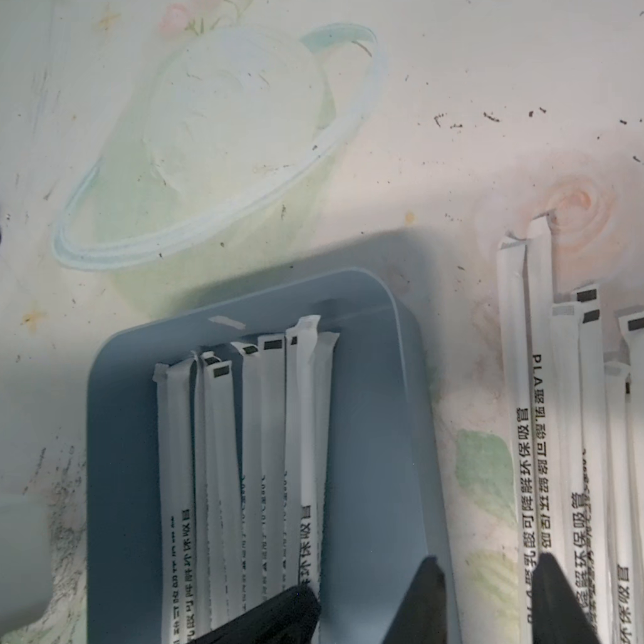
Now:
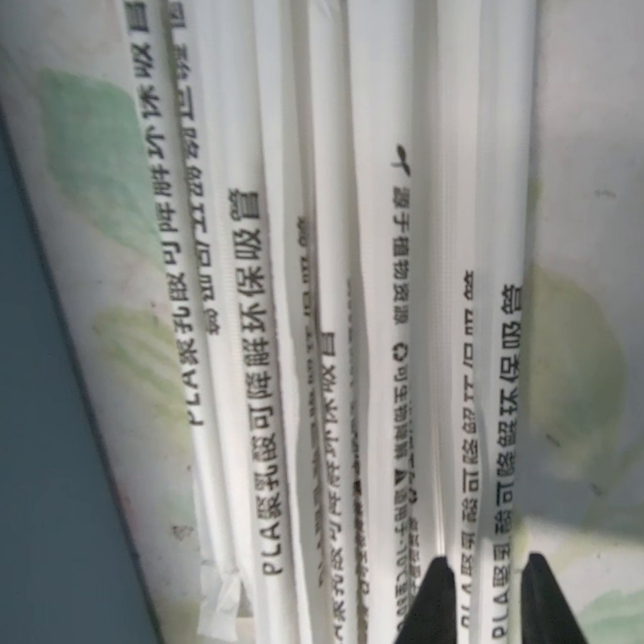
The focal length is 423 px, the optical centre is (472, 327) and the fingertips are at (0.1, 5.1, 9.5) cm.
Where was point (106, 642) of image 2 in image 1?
out of view
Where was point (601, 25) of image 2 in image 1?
out of view
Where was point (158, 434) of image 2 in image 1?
[496, 630]
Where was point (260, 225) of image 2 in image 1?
[586, 509]
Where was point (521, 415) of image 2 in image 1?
out of view
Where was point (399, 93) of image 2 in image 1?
out of view
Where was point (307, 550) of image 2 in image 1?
out of view
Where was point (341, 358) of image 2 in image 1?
[632, 582]
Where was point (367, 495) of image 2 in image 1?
out of view
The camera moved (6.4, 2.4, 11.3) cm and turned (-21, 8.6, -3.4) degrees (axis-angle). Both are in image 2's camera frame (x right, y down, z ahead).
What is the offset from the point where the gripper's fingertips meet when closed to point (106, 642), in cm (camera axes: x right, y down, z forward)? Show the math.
In image 1: out of view, so can't triangulate
Depth ~ 12.1 cm
Right of the camera ~ -10.6 cm
Down from the camera ~ 8.4 cm
Offset = (right, down, depth) - fingertips = (-10.6, 8.4, 12.1) - (0.1, 5.1, 9.5) = (-10.7, 3.3, 2.6) cm
Between the fingers? no
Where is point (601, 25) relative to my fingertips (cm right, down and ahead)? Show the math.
In image 1: out of view, so can't triangulate
Depth ~ 8.5 cm
Right of the camera ~ 2.6 cm
Down from the camera ~ -5.7 cm
Offset = (right, down, depth) - fingertips = (2.6, -5.7, 8.5) - (0.1, 5.1, 9.5) = (2.5, -10.8, -1.0) cm
Between the fingers? no
